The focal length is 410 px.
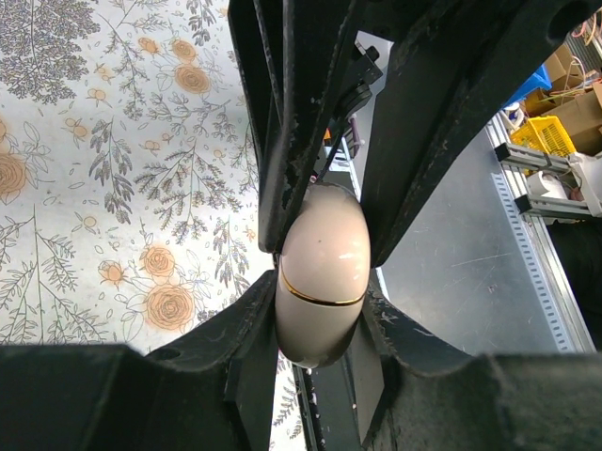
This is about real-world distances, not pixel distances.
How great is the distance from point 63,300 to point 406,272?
0.373 m

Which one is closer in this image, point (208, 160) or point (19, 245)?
point (19, 245)

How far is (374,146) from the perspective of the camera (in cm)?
12.4

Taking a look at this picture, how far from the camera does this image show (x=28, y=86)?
0.368m

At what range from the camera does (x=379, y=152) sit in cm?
12.0

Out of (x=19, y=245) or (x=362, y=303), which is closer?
(x=362, y=303)

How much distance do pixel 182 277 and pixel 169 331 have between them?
1.90 inches

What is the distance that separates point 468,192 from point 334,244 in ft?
2.073

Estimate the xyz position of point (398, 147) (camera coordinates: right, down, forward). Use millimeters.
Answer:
(27, -21, 110)

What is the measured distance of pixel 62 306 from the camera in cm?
31.4

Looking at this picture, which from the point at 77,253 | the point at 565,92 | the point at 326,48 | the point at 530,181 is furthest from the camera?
the point at 565,92

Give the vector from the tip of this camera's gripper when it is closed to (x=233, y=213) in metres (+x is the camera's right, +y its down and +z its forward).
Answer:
(-0.074, -0.032, 0.273)

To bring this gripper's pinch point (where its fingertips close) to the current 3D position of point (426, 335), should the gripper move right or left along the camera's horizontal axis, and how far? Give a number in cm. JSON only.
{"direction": "right", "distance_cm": 2.2}

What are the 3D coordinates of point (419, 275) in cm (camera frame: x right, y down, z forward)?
(15.5, 6.6, 52.1)

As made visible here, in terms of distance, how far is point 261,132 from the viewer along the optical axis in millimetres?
121

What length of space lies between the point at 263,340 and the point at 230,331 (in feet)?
0.034

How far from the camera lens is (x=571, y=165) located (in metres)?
0.872

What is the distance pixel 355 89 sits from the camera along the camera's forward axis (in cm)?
39.1

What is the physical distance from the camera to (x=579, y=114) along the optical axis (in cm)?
274.7

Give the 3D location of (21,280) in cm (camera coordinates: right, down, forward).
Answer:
(-20.7, 4.1, 30.7)

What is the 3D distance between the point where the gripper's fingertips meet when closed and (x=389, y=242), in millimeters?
43

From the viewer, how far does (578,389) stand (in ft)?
0.101

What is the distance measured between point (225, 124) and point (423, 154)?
1.290 feet

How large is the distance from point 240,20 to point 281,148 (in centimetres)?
5.1

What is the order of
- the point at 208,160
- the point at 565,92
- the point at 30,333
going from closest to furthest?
the point at 30,333, the point at 208,160, the point at 565,92

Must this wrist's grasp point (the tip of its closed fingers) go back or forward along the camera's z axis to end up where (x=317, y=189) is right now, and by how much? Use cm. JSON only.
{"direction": "back", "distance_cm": 3.4}

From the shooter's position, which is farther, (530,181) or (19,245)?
(530,181)
